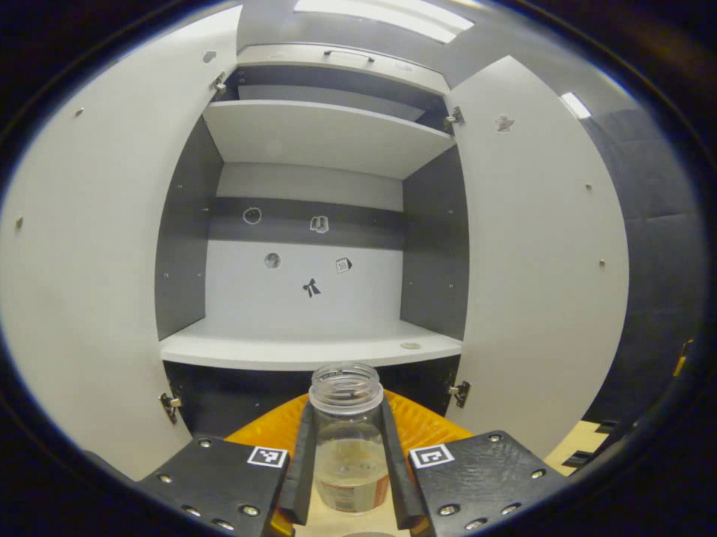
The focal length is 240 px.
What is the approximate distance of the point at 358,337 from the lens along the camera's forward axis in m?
0.437

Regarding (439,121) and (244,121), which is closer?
(244,121)

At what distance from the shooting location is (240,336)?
1.207 feet

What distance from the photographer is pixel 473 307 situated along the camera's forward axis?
36.2cm

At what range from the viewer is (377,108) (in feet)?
1.627

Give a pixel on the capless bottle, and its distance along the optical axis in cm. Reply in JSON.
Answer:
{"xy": [348, 440], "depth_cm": 8.7}

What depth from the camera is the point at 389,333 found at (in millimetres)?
481

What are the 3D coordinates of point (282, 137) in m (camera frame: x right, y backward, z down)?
(-0.159, -0.424, -0.321)

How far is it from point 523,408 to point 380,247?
539 mm

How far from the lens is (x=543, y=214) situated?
0.233 metres

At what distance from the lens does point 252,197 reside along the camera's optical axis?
1.762 ft

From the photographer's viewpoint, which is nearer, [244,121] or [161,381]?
[161,381]

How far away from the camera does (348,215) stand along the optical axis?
0.614 metres

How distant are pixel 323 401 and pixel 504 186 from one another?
0.379 metres

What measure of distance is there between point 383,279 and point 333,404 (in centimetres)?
55.3

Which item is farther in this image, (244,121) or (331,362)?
(244,121)

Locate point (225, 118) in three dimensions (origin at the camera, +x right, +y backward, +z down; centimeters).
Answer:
(-25.0, -31.8, -32.9)

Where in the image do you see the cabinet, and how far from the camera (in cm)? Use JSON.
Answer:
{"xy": [311, 350], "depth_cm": 33.6}

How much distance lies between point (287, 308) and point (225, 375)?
0.847ft
